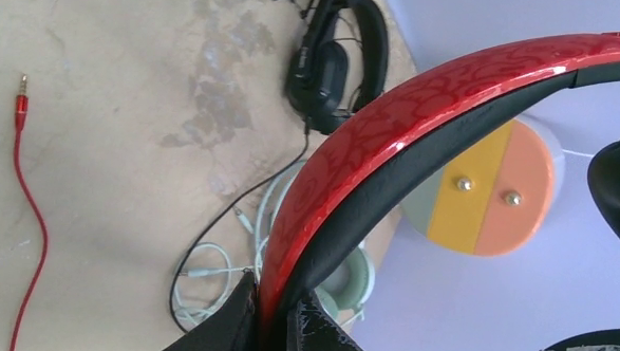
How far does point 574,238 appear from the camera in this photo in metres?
0.794

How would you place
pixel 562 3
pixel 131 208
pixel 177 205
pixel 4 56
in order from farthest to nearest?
pixel 562 3 → pixel 177 205 → pixel 131 208 → pixel 4 56

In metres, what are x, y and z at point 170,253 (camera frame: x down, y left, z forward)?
(0.080, 0.144, 0.463)

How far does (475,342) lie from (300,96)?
0.565 m

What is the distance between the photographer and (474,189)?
711 millimetres

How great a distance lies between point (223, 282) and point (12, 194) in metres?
0.263

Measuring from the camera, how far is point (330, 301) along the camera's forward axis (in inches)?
24.12

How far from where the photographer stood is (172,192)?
447mm

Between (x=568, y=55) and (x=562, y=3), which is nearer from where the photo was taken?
(x=568, y=55)

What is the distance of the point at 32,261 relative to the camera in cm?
35.4

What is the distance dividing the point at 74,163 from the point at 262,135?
8.52 inches

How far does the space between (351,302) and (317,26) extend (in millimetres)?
359

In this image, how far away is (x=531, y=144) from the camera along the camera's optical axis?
66.6 cm

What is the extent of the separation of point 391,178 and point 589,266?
2.686 ft

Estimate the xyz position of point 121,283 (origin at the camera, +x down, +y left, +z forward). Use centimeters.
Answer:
(10.4, 18.0, 42.5)

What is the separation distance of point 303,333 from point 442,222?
69.1 centimetres

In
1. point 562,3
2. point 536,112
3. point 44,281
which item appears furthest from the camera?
point 536,112

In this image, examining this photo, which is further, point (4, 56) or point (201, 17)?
point (201, 17)

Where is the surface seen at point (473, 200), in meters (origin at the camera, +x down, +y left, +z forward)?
(0.040, -0.257, 0.714)

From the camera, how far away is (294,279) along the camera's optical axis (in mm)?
109

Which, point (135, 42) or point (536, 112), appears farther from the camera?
point (536, 112)

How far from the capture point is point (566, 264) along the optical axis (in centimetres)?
78.1

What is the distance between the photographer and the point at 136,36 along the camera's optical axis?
1.245ft
